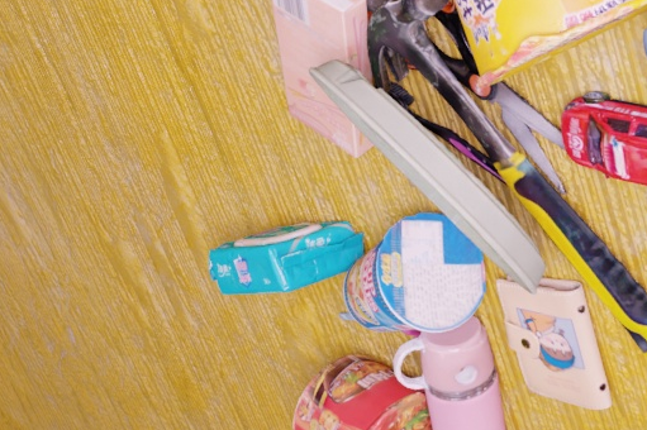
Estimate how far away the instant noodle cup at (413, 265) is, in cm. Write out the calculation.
Edge pixels: (344, 279), (485, 279)
True size ~ 11.8 cm
Apparent size = 485 - 344 = 141 px
Focal length ~ 1160 px
Distance = focal length * true size / apparent size = 1160 * 11.8 / 141 = 97.1 cm
